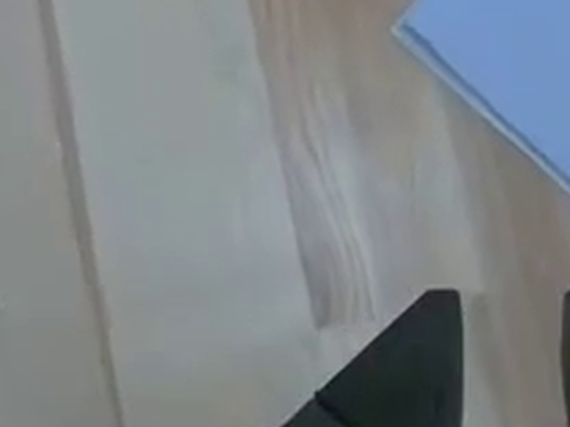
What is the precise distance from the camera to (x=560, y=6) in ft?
0.75

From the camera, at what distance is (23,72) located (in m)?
0.20

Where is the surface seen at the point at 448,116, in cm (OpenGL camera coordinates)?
(4.2, 2.5, -22.2)

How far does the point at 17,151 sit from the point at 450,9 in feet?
0.35

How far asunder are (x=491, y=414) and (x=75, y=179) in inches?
4.33

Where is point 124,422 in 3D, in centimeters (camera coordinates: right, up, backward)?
(-3.2, -4.4, -19.6)

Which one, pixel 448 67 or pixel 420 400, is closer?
pixel 420 400

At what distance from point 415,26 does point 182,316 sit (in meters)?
0.09

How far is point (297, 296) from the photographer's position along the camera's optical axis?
8.16 inches

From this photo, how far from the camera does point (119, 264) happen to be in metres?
0.20

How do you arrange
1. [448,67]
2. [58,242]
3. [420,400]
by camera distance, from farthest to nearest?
[448,67] → [58,242] → [420,400]

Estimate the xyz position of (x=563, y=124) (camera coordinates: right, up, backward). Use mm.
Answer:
(73, 23, -225)

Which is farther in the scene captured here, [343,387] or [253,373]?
[253,373]

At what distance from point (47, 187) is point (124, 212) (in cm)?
1.7

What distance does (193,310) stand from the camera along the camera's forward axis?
0.20 m

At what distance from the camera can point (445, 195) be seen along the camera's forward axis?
0.22 meters

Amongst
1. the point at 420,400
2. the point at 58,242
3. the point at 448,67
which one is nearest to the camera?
the point at 420,400

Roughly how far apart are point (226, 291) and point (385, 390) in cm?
12.9

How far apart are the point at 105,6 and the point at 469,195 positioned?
9.7 cm

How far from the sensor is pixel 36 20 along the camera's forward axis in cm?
20.6

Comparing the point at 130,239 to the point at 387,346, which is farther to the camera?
the point at 130,239

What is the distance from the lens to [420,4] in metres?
0.22

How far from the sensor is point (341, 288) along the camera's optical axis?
0.688 ft
